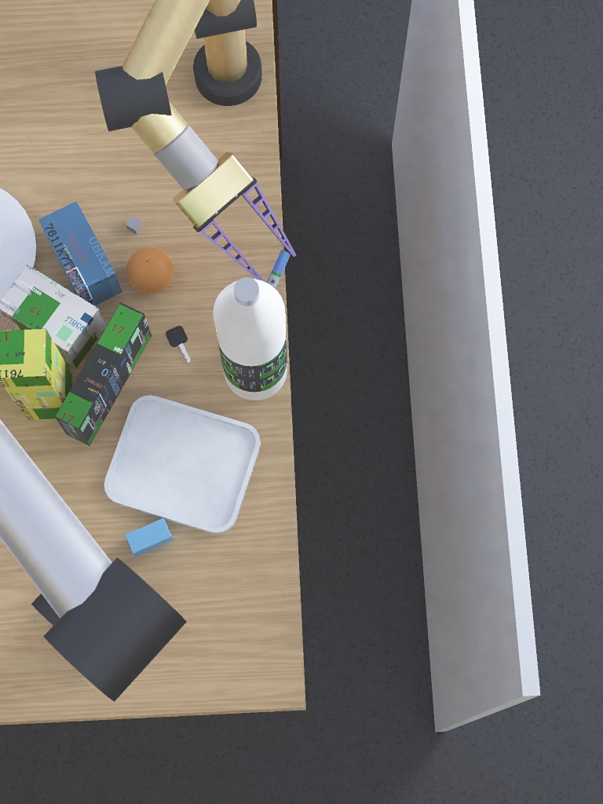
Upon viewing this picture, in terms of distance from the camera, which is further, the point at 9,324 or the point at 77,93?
the point at 77,93

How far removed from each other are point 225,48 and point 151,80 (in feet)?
0.761

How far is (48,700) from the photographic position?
67.58 inches

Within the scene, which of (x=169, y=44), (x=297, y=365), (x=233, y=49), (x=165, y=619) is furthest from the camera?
(x=297, y=365)

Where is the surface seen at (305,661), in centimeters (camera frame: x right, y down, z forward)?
(0.8, 49.4, 252.4)

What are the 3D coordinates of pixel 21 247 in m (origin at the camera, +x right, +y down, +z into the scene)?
(-0.397, -0.219, 1.880)

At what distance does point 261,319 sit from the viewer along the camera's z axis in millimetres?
1581

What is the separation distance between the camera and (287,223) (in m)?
2.776

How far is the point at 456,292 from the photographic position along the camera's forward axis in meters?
1.904

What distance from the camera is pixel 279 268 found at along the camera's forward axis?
1.773 m

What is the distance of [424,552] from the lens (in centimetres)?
253.6

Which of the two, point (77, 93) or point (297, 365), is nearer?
point (77, 93)

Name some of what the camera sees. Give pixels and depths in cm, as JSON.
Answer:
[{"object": "battery", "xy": [278, 268], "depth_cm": 177.3}, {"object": "box", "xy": [80, 254], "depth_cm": 181.1}]

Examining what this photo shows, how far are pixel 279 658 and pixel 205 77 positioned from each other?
2.751 feet

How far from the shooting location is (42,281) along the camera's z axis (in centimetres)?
179.8

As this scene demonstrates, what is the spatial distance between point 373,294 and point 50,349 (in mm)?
1160

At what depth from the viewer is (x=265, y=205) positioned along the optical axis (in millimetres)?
1749

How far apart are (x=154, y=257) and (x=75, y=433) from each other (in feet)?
0.875
